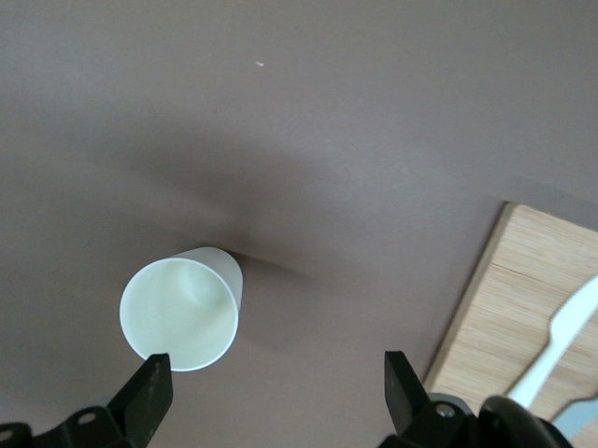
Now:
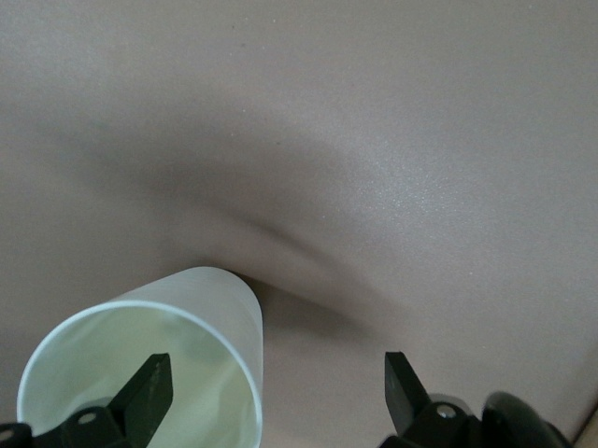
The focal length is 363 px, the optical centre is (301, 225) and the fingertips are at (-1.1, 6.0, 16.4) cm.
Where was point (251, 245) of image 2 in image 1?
[234, 231]
